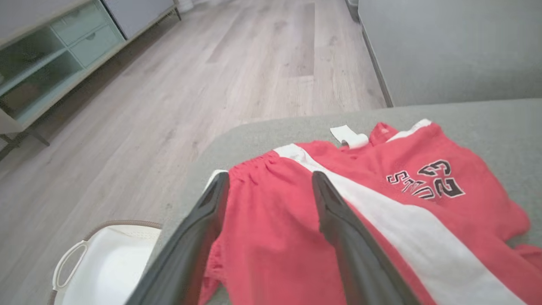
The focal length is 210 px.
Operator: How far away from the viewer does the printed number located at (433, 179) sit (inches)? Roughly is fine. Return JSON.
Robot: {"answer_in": 7}
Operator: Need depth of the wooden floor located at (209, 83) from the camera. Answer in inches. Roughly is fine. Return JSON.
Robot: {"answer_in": 49}
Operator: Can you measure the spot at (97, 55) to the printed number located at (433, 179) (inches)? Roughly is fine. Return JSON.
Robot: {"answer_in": 78}
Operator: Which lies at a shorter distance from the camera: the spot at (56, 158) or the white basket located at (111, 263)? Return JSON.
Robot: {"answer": "white basket located at (111, 263)"}
